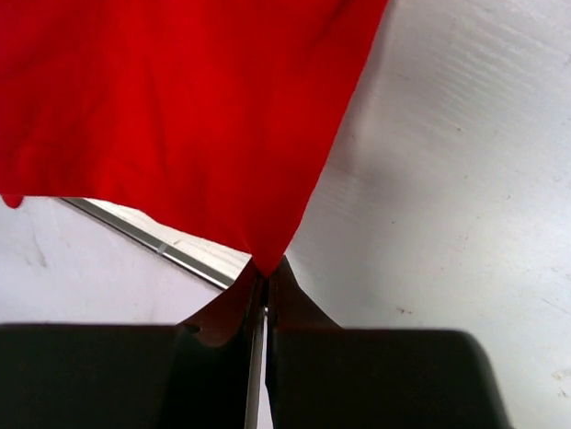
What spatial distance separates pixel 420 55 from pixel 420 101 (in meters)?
0.01

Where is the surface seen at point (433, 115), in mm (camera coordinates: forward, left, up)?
(120, -49, 33)

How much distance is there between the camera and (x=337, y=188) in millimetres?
149

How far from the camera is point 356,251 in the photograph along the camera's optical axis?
166 millimetres

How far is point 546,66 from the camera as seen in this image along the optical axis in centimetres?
10.2

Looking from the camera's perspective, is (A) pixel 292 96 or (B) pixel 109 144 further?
(B) pixel 109 144

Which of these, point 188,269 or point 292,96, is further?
point 188,269

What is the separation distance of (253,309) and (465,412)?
0.208 feet

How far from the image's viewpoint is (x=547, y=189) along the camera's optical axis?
0.395 feet

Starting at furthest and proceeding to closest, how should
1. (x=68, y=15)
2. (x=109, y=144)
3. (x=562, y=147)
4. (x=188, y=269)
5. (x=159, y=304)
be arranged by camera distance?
(x=159, y=304)
(x=188, y=269)
(x=109, y=144)
(x=68, y=15)
(x=562, y=147)

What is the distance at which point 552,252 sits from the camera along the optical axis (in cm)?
13.3

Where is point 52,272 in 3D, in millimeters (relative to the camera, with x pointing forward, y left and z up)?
(282, 184, -46)

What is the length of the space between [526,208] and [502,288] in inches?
1.60

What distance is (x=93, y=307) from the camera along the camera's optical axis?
29.4cm

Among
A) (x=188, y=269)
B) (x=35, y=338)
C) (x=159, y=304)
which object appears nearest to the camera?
(x=35, y=338)

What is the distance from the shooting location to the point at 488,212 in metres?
0.13

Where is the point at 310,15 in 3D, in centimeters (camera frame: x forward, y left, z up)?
(11.1, -0.8, 6.1)

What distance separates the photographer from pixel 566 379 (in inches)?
6.51

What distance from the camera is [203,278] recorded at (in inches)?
8.52

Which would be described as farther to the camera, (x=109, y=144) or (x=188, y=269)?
(x=188, y=269)

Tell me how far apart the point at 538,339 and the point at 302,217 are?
11.9 centimetres

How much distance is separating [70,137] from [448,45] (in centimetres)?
16.1
